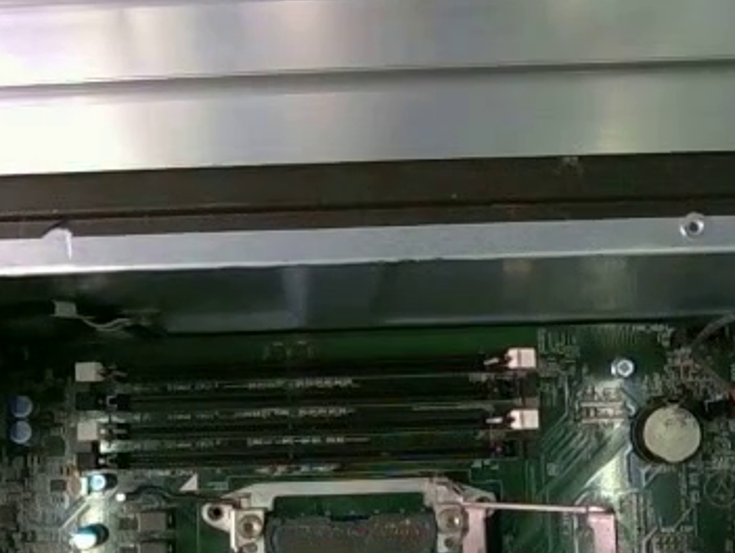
From the lens, the point at 149,53 is about three hundred thirty-five millimetres away.
Comparing how far the point at 463,72 and the point at 639,516 are from the camera, the nearer is the point at 639,516.
The actual distance between the green motherboard near 574,489 and the point at 223,401 is close to one hundred twenty-eight millimetres.
In the real scene, the point at 463,72 and the point at 229,325 are separated by one hundred thirty-nine millimetres, point to point.
